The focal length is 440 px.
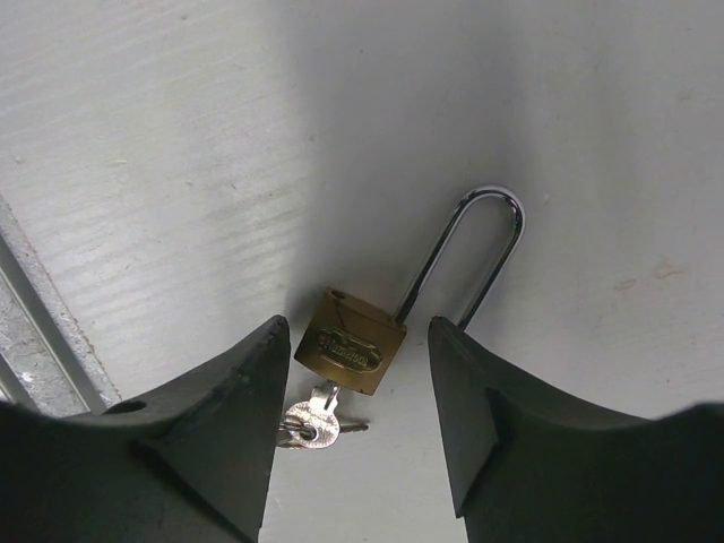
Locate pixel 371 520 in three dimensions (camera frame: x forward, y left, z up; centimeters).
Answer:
(18.7, -0.3, -10.5)

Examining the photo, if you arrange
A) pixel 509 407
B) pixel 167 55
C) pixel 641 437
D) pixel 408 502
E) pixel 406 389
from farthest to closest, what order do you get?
pixel 408 502 → pixel 406 389 → pixel 167 55 → pixel 509 407 → pixel 641 437

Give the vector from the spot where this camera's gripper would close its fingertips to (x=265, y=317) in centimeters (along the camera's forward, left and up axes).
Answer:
(0.5, 3.3, 0.3)

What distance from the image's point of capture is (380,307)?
15.1 cm

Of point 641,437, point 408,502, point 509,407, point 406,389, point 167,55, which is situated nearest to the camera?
point 641,437

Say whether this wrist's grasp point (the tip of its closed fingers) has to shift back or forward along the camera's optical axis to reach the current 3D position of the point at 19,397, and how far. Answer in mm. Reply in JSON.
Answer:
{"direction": "forward", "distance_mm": 31}

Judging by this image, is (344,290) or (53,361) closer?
(344,290)

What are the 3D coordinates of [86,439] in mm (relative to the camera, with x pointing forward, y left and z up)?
(45, 28, -17)

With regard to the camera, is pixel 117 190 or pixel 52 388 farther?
pixel 52 388

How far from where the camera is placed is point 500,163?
132 mm

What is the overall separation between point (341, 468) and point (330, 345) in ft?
0.218

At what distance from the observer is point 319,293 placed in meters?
0.150

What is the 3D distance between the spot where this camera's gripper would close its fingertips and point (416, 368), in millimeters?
28

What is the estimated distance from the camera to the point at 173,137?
134mm

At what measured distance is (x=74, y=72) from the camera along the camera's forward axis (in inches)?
5.09

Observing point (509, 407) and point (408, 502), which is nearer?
point (509, 407)

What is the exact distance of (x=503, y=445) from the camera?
0.236 ft

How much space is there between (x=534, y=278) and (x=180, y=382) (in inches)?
4.34

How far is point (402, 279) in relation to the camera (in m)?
0.147

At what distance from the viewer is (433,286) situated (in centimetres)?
14.7

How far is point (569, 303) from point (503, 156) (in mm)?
55

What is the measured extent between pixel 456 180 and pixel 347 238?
0.126 feet

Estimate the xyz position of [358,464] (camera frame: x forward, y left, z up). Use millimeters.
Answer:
(176, 2, -76)

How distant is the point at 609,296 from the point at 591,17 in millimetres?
84

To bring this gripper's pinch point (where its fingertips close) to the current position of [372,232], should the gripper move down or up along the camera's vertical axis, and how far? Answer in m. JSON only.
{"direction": "up", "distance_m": 0.031}

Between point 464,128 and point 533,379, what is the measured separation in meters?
0.075

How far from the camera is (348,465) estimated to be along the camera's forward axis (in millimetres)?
177
